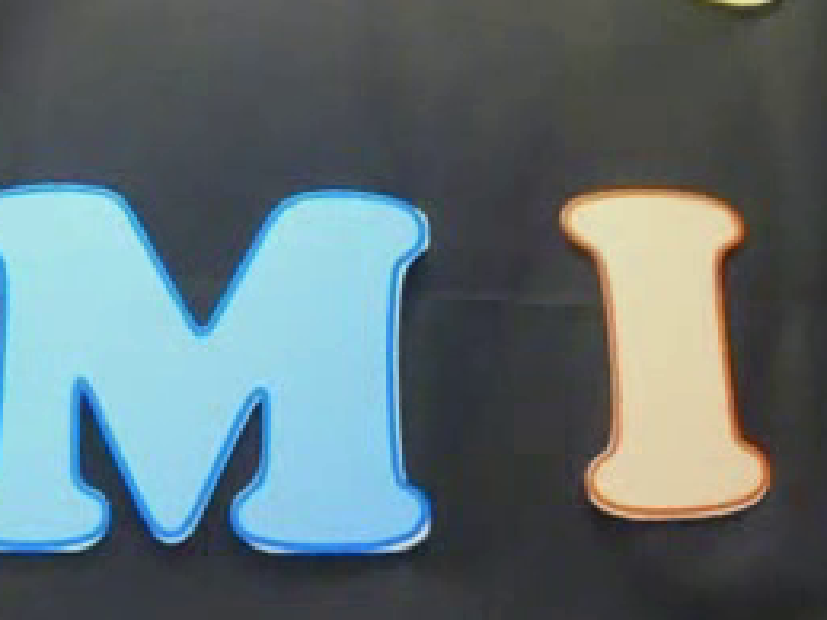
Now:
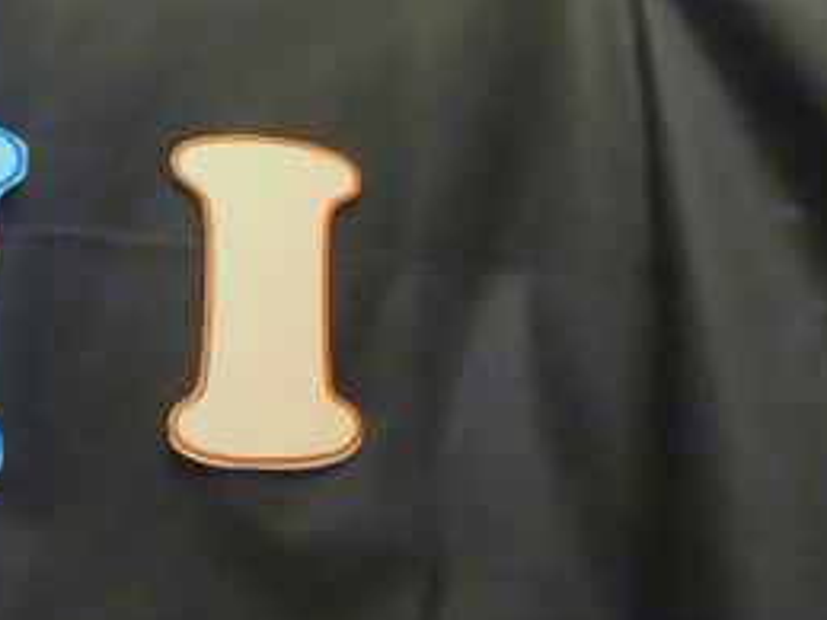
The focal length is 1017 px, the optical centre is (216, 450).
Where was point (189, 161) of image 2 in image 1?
[579, 219]
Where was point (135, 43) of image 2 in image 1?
[506, 105]
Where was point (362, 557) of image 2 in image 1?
[771, 599]
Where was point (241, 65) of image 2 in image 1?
[608, 118]
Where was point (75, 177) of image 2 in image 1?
[473, 243]
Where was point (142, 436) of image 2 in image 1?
[560, 493]
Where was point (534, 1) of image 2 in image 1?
out of view
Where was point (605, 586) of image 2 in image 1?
out of view
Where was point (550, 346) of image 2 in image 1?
out of view
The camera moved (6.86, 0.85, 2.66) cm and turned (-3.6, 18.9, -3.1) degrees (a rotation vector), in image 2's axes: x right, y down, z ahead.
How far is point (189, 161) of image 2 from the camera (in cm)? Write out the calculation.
In image 1: (579, 219)
Lens distortion: too large to triangulate
Depth ~ 77.7 cm
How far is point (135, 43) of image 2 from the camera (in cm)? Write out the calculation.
In image 1: (506, 105)
Lens distortion: too large to triangulate
Depth ~ 76.5 cm
